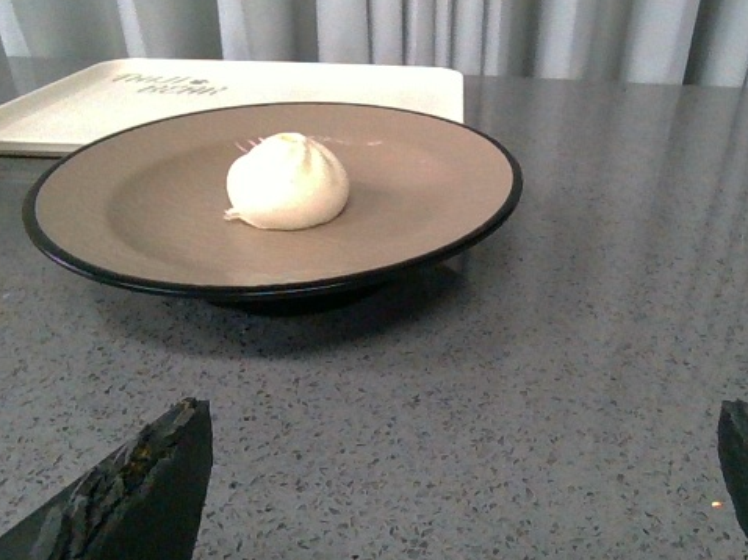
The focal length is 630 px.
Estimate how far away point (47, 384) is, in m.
0.23
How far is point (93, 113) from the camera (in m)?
0.54
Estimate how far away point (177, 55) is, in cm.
73.5
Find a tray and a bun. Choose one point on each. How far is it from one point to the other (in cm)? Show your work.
Tray: at (89, 107), depth ~ 55.5 cm
Bun: at (287, 180), depth ~ 28.4 cm
Offset in the image plane ~ 25.2 cm
Depth offset = 55.5 - 28.4 = 27.1 cm
Distance = sqrt(offset in the image plane**2 + depth offset**2) = sqrt(25.2**2 + 27.1**2) = 37.0 cm
